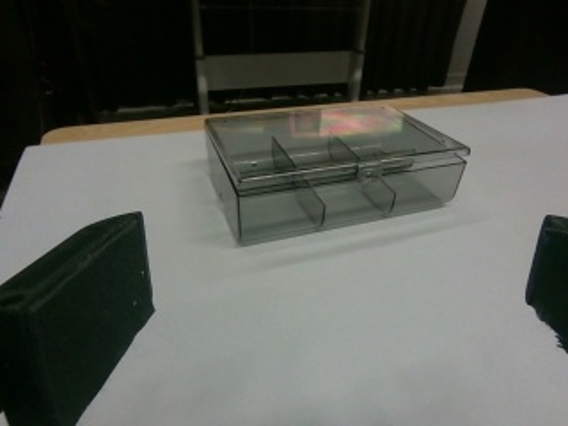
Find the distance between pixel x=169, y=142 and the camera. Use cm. 40.5 cm.
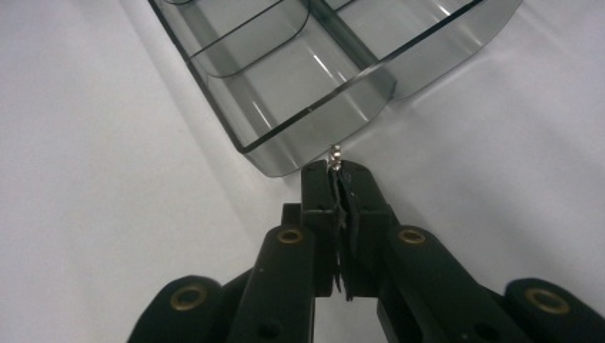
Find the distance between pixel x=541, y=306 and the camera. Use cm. 5.3 cm.
